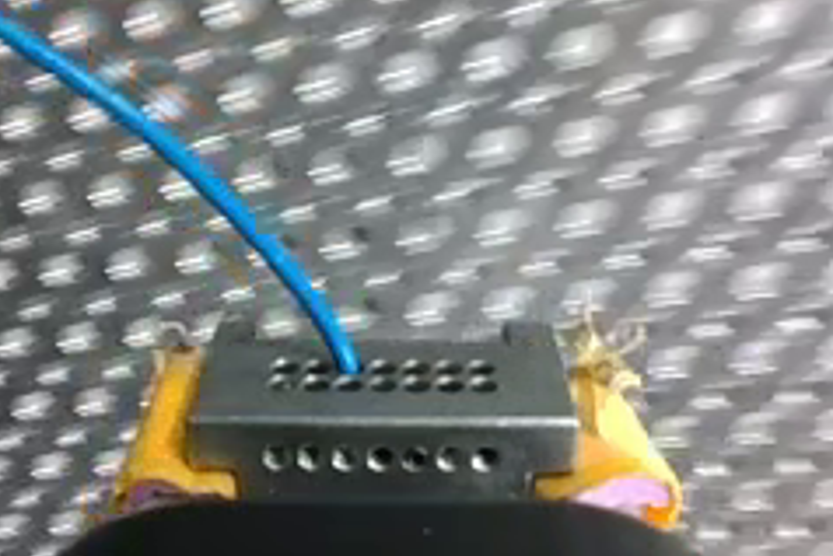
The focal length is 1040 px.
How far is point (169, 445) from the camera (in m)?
0.12
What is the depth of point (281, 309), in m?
0.28
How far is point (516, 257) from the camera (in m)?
0.26
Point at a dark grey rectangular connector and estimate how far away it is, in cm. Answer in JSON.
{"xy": [449, 424], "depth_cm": 11.7}
